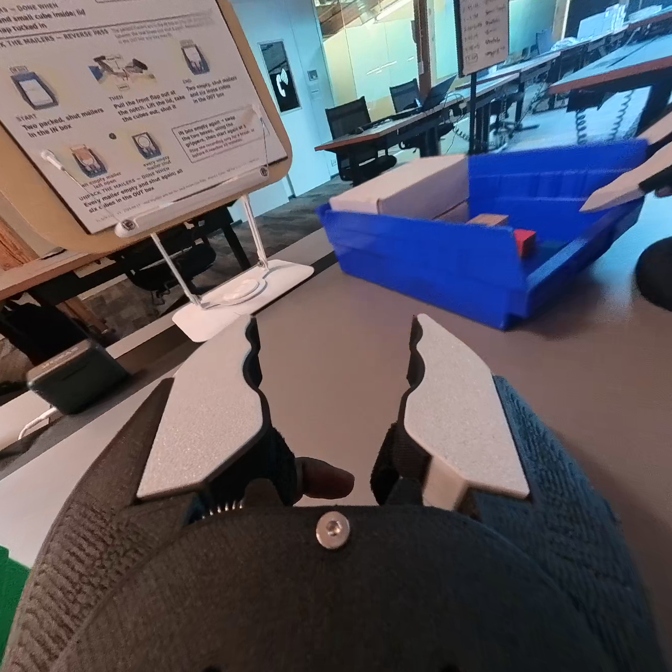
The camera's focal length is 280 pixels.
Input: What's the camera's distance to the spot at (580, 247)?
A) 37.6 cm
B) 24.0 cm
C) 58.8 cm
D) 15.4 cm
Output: B
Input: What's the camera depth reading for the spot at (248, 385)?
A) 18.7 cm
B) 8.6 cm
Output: B
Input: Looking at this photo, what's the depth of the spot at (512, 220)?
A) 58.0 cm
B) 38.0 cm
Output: B
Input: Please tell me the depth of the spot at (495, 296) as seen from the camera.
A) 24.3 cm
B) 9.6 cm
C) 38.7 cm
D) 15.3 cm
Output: A
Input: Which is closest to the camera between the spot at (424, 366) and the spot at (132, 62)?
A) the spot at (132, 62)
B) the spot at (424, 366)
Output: B
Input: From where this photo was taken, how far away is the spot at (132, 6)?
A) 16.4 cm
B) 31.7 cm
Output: B
